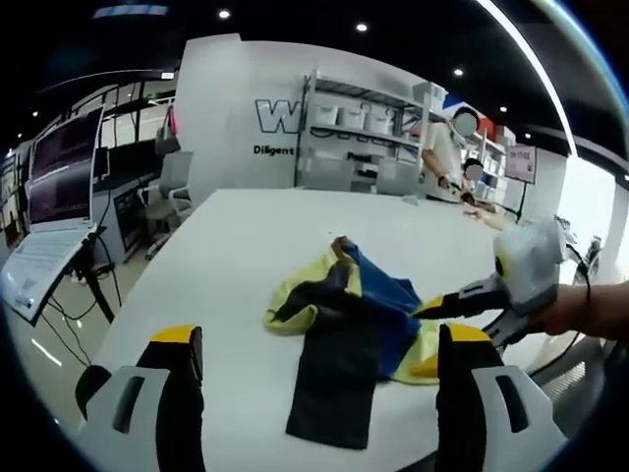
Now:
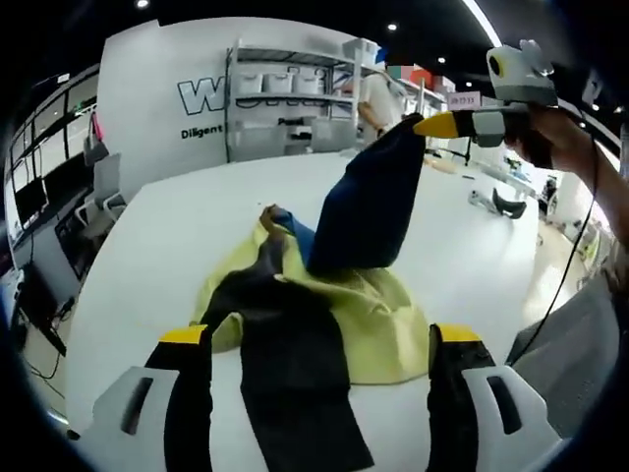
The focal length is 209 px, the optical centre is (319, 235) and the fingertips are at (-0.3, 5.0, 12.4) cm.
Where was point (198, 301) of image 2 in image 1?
[274, 297]
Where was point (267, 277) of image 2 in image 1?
[336, 289]
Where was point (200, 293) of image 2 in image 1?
[277, 291]
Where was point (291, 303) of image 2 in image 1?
[351, 309]
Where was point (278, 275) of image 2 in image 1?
[345, 289]
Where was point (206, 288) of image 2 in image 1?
[283, 288]
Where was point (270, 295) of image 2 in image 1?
[337, 301]
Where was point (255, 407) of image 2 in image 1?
[306, 376]
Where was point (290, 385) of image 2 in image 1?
[340, 368]
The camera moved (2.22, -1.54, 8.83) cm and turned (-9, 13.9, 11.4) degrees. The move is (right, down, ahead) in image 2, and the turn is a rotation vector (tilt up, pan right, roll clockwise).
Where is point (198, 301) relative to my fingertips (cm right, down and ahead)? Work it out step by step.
Match in image 1: (274, 297)
Lens distortion: too large to triangulate
Depth by eye ≈ 23.1 cm
Right of the camera ≈ -16.0 cm
Down from the camera ≈ 8.6 cm
From the fingertips = (right, down, depth) − fingertips = (-16.0, 8.6, 23.1) − (-0.3, 5.0, 12.4) = (-15.7, 3.6, 10.7) cm
Would closing now pinch that exact spot? no
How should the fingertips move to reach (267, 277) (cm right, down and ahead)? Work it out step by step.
Match in image 1: (336, 289)
Lens distortion: too large to triangulate
Depth by eye ≈ 23.1 cm
Right of the camera ≈ -6.0 cm
Down from the camera ≈ 4.8 cm
From the fingertips = (right, down, depth) − fingertips = (-6.0, 4.8, 23.1) − (-0.3, 5.0, 12.4) = (-5.7, -0.2, 10.7) cm
Would closing now pinch that exact spot? no
